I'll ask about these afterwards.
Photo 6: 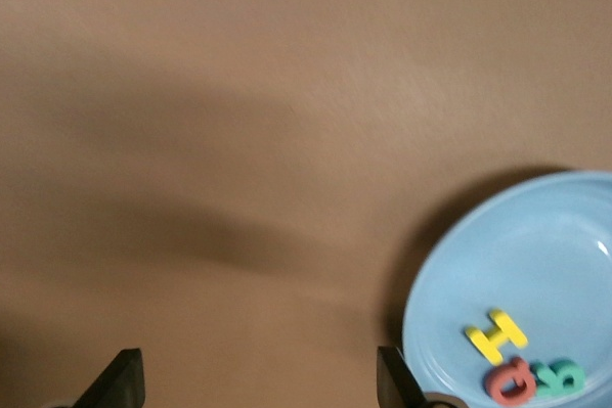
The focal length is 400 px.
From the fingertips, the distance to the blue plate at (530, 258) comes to 199 millimeters.
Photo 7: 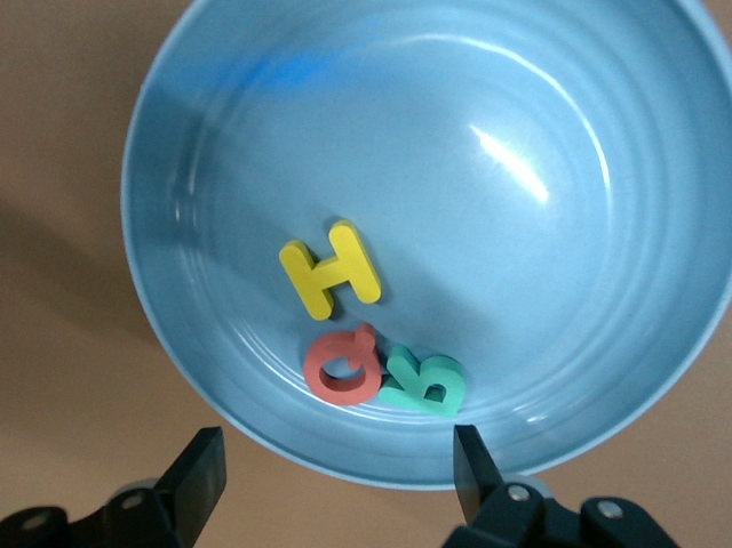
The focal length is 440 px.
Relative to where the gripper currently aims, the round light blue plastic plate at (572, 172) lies 78 millimeters right and 96 millimeters up.
